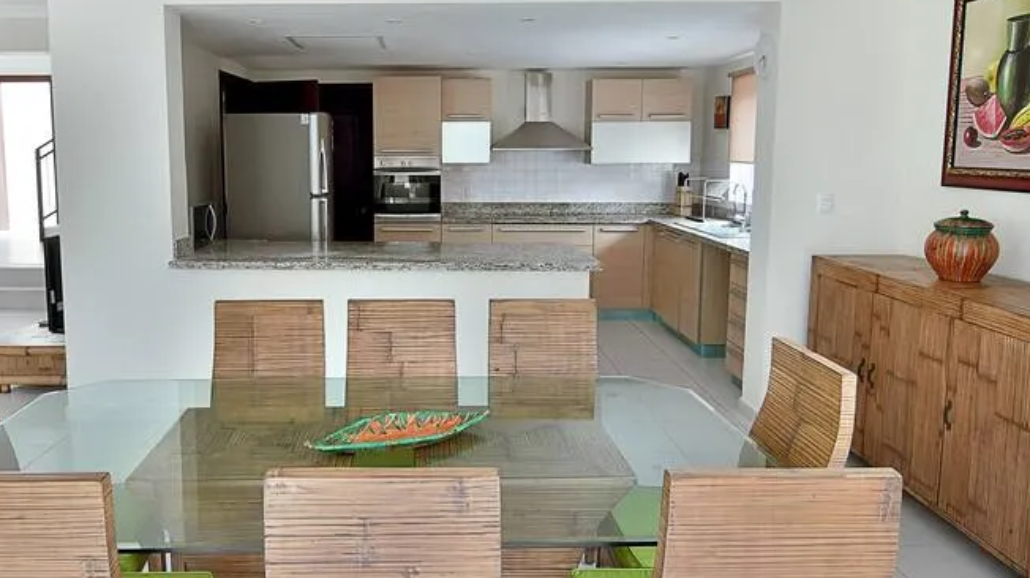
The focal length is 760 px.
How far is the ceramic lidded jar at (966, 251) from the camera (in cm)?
278.7
